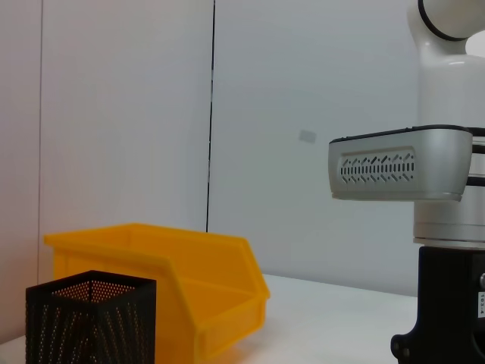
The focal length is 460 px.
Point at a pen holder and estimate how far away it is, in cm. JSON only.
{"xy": [91, 318], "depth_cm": 32.2}
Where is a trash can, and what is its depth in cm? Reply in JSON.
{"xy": [204, 281], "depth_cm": 55.6}
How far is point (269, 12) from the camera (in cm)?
85.0
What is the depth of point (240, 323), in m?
0.474
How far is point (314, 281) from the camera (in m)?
0.817
